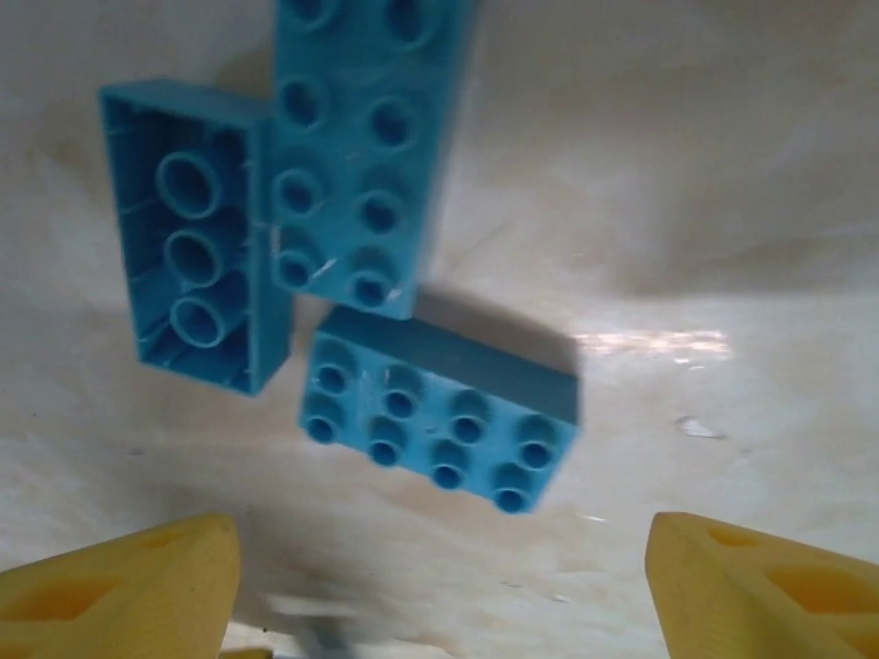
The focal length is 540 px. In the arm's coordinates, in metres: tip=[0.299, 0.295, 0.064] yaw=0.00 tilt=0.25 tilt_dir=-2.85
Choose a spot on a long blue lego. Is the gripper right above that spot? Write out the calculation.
Long blue lego: at (449, 408)
Spot straight below the gripper: (476, 425)
Error right in the image ≈ -0.007 m
Error up in the image ≈ 0.001 m
Image right, in the arm's axes = (cos(yaw), sin(yaw)) = (cos(0.00), sin(0.00)) = (1.000, 0.000)
Image up, in the arm's axes = (-sin(yaw), cos(yaw)) = (0.000, 1.000)
Move = error right · image right + error up · image up = -0.007 · (1.000, 0.000) + 0.001 · (0.000, 1.000) = (-0.007, 0.001) m
New position = tip + move = (0.299, 0.295) + (-0.007, 0.001) = (0.292, 0.296) m
Length of the move = √((-0.007)² + 0.001²) = 0.007 m
Lined up (within 0.02 m)? 0.007 < 0.02, so yes
